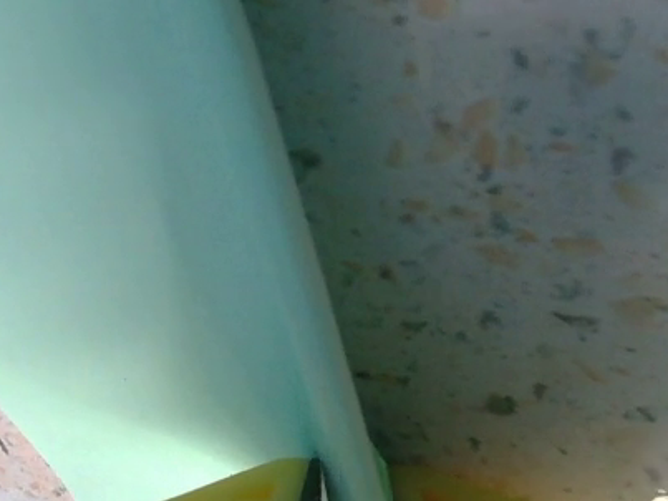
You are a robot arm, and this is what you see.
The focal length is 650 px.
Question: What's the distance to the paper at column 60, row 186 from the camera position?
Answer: About 87 mm.

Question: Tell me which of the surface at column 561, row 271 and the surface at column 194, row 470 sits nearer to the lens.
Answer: The surface at column 561, row 271.

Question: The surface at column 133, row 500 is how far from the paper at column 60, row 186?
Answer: About 65 mm.

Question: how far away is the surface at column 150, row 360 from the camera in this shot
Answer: About 98 mm.

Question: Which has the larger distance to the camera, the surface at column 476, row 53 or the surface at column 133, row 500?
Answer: The surface at column 133, row 500.

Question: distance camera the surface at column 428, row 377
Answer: About 78 mm.

